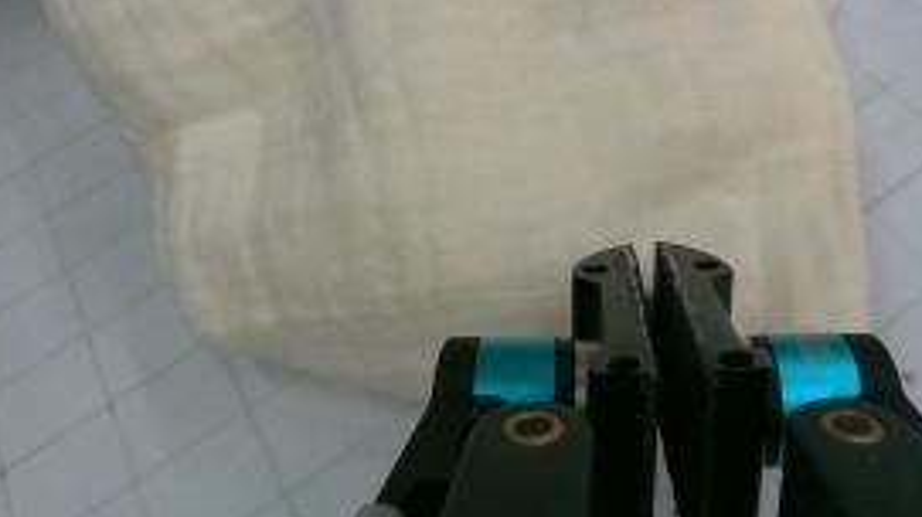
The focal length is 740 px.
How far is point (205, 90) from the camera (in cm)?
12.8
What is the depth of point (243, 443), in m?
0.14
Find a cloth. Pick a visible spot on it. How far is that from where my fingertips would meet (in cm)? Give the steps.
Where the fingertips would meet: pixel (625, 324), depth: about 11.2 cm
Cloth: pixel (454, 79), depth: about 11.6 cm
Forward = object depth - fingertip depth = 11.6 - 11.2 = 0.4 cm
Right of the fingertips: about -2.7 cm
Down from the fingertips: about -3.8 cm
Total distance = sqrt(forward^2 + right^2 + down^2) = sqrt(0.4^2 + (-2.7)^2 + (-3.8)^2) = 4.7 cm
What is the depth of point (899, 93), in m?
0.15
